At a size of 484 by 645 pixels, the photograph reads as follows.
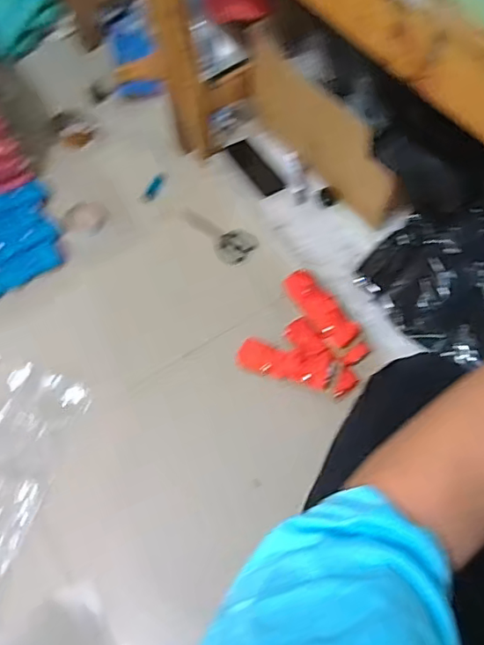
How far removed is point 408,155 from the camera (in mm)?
936

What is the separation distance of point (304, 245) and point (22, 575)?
829 mm

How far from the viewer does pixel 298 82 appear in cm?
128.6

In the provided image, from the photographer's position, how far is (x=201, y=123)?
1.270m

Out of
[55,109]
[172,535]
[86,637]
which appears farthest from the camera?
[55,109]

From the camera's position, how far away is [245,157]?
1.296m

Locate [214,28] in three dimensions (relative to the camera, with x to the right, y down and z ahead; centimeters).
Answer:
(-5.8, -66.0, 127.7)

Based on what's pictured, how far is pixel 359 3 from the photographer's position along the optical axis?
0.631m

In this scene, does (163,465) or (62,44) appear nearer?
(163,465)

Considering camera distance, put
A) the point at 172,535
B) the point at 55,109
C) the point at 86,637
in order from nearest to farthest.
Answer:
1. the point at 86,637
2. the point at 172,535
3. the point at 55,109

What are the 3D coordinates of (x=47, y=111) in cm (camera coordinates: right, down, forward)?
(-48.3, -53.6, 149.2)

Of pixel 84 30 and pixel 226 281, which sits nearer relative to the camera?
pixel 226 281

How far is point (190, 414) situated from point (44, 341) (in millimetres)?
381

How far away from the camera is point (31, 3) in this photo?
152.1 cm

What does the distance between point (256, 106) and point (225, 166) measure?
195 mm

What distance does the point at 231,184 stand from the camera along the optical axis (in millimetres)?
1311

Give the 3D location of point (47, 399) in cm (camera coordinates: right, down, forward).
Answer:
(-37.9, 15.1, 117.6)

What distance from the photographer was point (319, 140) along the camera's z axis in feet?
4.422

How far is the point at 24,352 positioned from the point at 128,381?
277 mm

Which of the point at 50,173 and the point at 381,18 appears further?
the point at 50,173

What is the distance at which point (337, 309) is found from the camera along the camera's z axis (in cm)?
116.0

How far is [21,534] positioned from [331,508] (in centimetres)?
92.2

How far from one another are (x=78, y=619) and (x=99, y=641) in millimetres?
54
